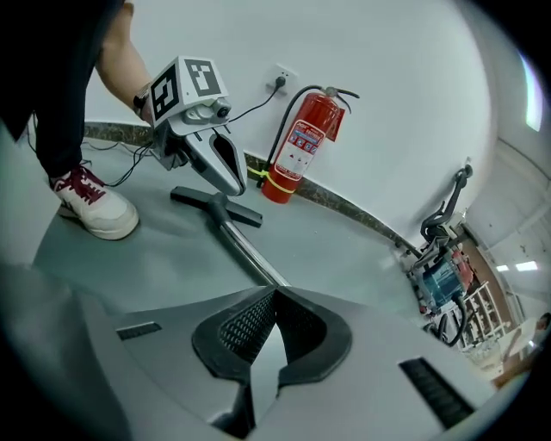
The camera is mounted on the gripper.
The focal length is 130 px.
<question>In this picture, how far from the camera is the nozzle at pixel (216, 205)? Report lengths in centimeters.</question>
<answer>~28.6cm</answer>
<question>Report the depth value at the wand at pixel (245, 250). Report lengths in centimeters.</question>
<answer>~27.3cm</answer>
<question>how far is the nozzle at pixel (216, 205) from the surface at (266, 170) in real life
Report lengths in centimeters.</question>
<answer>~29.8cm</answer>
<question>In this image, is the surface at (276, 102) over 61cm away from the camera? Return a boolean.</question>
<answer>false</answer>
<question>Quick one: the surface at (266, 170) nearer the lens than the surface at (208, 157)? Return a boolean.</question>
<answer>false</answer>
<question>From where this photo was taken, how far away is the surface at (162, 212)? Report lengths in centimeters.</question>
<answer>~26.0cm</answer>
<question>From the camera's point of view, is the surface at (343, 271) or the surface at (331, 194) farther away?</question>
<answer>the surface at (331, 194)</answer>
